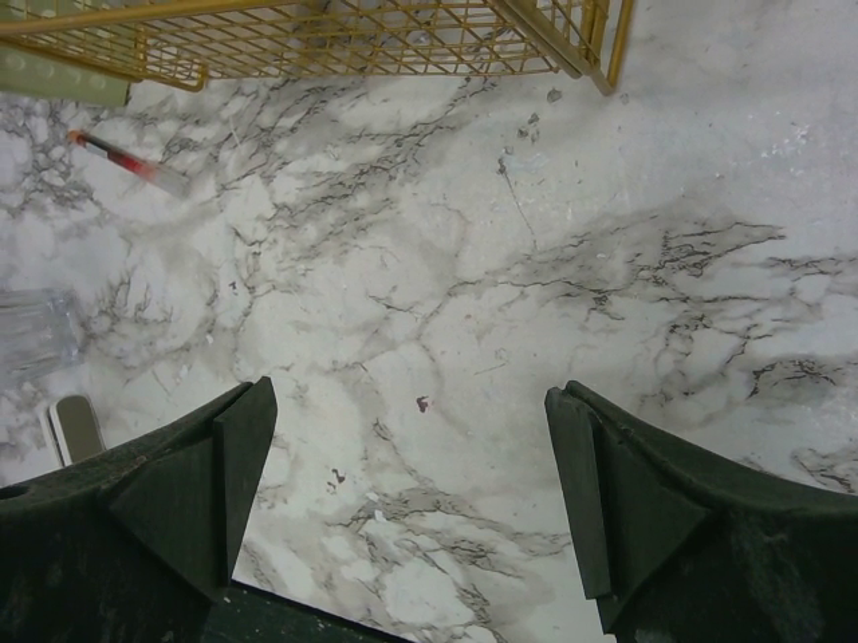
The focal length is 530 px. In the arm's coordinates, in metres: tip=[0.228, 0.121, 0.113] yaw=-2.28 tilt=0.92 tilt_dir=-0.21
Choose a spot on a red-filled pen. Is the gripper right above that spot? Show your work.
Red-filled pen: at (170, 181)
Going straight down, the gripper lands at: (542, 348)
Gap right in the image ≈ -0.247 m
Gap up in the image ≈ 0.098 m
Image right, in the arm's axes = (cos(yaw), sin(yaw)) = (cos(-2.28), sin(-2.28)) = (-0.651, -0.759)
Image up, in the arm's axes = (-sin(yaw), cos(yaw)) = (0.759, -0.651)
Move = gap right * image right + gap up * image up = -0.247 * (-0.651, -0.759) + 0.098 * (0.759, -0.651) = (0.235, 0.124) m
Goal = tip + move = (0.228, 0.121) + (0.235, 0.124) = (0.463, 0.245) m
Distance to move = sqrt(0.235^2 + 0.124^2) = 0.266 m
Lined up (within 0.02 m)? 0.266 >= 0.02, so no
